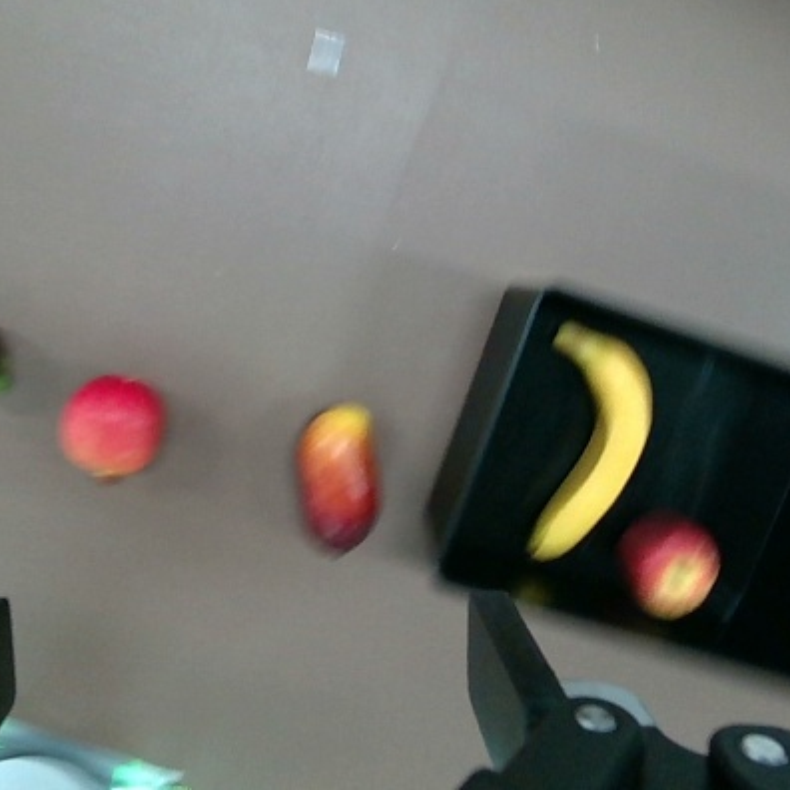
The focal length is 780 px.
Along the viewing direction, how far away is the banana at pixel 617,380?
24.0 inches
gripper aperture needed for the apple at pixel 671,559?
3.0 inches
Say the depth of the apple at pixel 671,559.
24.1 inches
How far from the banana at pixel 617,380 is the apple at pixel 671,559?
5.9 inches
